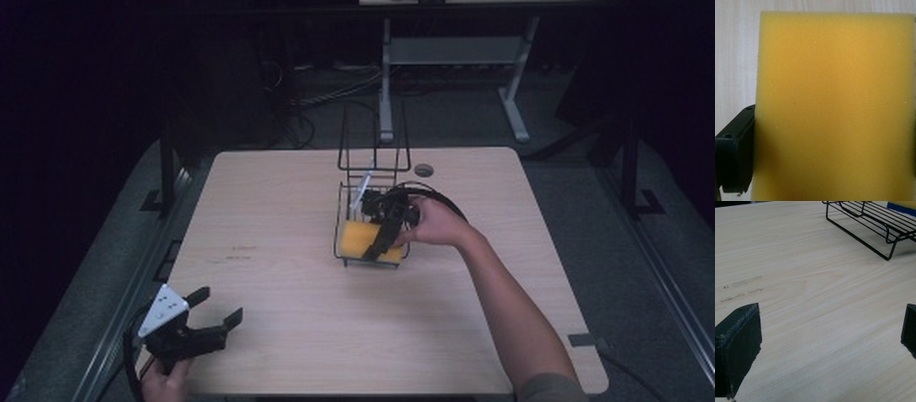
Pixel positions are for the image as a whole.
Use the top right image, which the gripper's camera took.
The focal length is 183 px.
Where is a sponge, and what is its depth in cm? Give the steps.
Location: (835, 104)
Edge pixels: (756, 106), (914, 106)
Size in pixels = 914 - 756 = 158 px
Real size: about 6.4 cm
Depth = focal length * real size / size in pixels = 183 * 6.4 / 158 = 7.4 cm
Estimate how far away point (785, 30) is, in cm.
7.3
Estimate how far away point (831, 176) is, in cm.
7.1
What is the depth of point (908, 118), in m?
0.07
